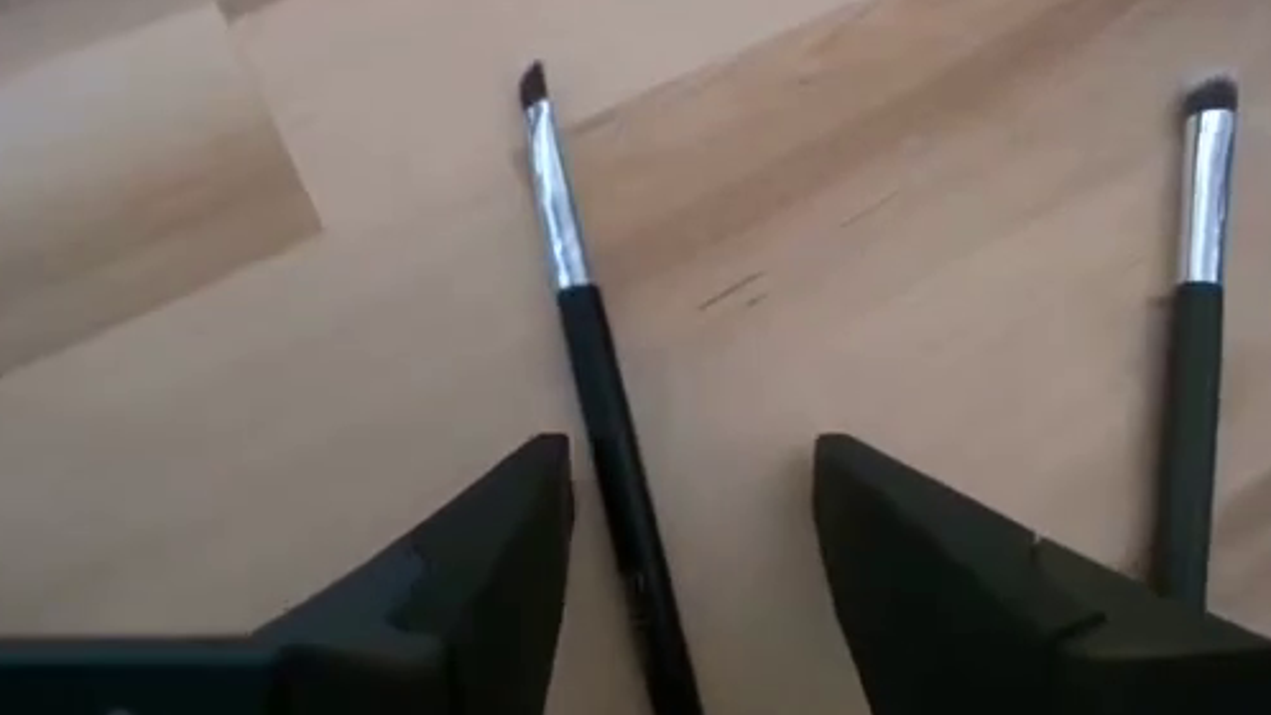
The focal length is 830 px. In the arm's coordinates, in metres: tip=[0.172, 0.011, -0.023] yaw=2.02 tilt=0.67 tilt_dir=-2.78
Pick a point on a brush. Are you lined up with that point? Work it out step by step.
Brush: at (613, 420)
Where the gripper would land if lowered vertically: (698, 478)
Gap right in the image ≈ -0.012 m
Gap up in the image ≈ 0.007 m
Image right, in the arm's axes = (cos(yaw), sin(yaw)) = (cos(2.02), sin(2.02)) = (-0.434, 0.901)
Image up, in the arm's axes = (-sin(yaw), cos(yaw)) = (-0.901, -0.434)
Move = gap right × image right + gap up × image up = -0.012 × (-0.434, 0.901) + 0.007 × (-0.901, -0.434) = (-0.001, -0.014) m
Goal = tip + move = (0.172, 0.011) + (-0.001, -0.014) = (0.171, -0.003) m
Distance to move = √((-0.001)² + (-0.014)²) = 0.014 m
Lined up (within 0.02 m)? 0.014 < 0.02, so yes
